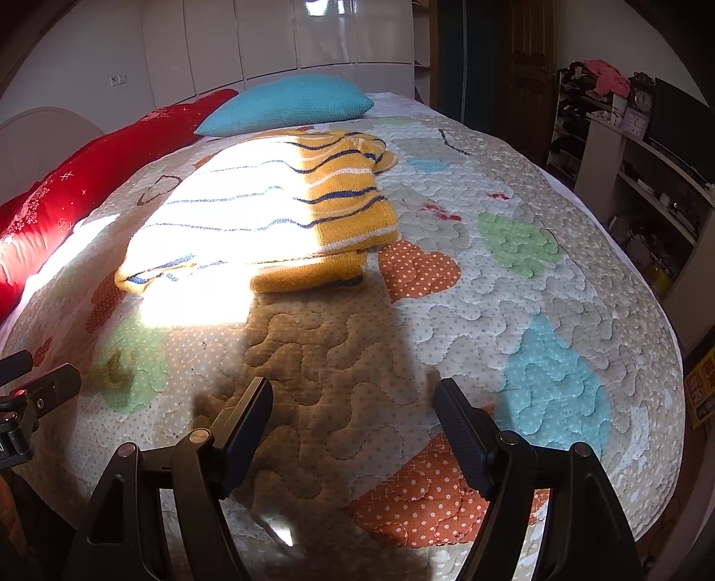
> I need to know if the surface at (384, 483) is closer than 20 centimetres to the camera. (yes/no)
yes
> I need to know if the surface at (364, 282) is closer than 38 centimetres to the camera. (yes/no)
yes
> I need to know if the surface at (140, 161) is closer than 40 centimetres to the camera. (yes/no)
no
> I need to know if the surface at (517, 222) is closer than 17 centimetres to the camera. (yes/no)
no
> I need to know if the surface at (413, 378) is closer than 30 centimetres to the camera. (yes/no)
yes
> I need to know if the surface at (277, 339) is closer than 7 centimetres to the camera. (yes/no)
no
